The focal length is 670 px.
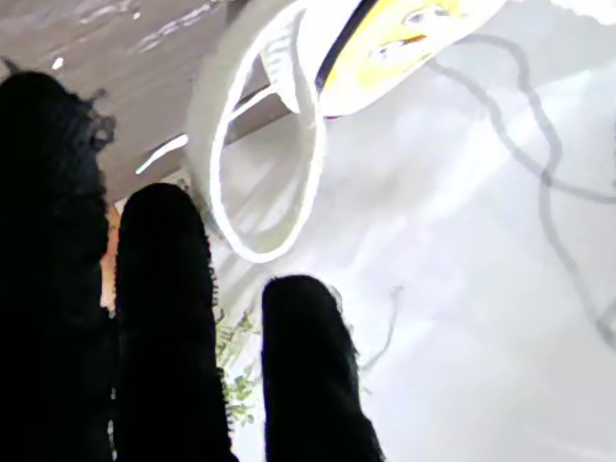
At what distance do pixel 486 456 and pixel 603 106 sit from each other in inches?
11.75

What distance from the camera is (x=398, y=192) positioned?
1.906 feet

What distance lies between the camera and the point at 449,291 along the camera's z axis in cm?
58.6

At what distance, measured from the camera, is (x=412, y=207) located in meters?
0.583

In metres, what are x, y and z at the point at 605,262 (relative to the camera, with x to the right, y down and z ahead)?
(0.225, 0.024, 0.618)

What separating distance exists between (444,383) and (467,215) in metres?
0.135

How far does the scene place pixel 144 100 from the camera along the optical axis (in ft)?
0.971

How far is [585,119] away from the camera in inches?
24.62

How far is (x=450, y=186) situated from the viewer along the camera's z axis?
592 millimetres

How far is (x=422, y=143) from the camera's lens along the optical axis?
58.8cm

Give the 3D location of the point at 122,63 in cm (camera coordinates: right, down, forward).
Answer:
(-6.7, -6.2, 23.8)

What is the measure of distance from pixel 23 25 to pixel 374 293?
43.5 centimetres

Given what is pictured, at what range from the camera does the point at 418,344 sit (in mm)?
579

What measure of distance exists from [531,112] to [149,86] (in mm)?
412

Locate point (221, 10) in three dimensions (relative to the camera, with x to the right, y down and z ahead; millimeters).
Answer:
(-30, -78, 236)

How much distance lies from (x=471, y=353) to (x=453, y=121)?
0.186 m

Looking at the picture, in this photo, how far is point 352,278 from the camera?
0.568 metres
